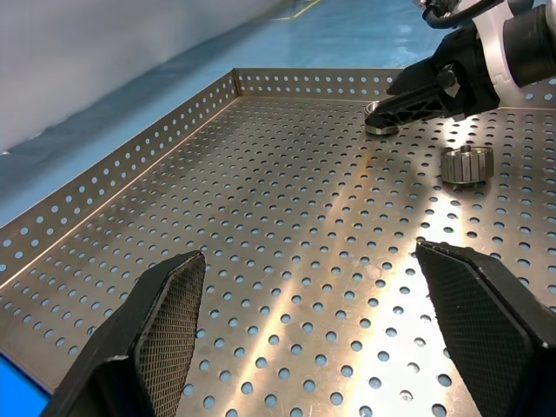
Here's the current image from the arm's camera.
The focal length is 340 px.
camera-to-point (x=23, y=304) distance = 269 millimetres
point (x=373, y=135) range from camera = 356 millimetres
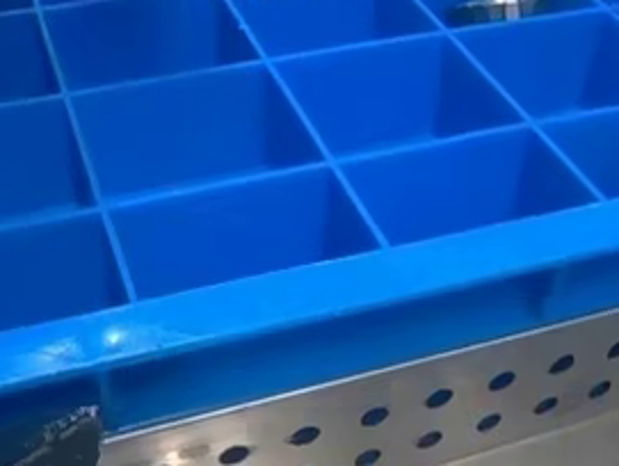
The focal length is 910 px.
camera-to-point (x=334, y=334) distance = 171 millimetres
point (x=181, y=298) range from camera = 161 millimetres
